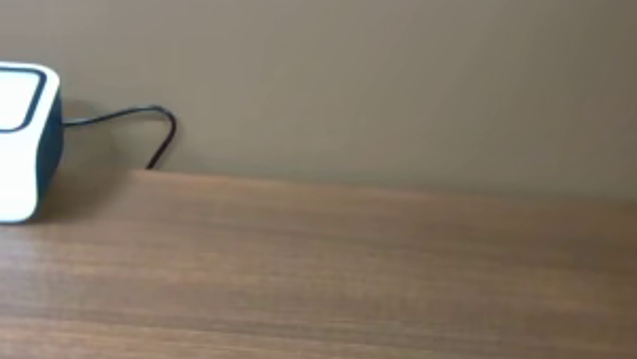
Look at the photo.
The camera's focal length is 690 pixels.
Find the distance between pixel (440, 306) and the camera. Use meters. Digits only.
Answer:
0.458
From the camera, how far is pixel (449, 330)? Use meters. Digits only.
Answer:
0.435
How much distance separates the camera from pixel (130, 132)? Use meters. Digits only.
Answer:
0.639
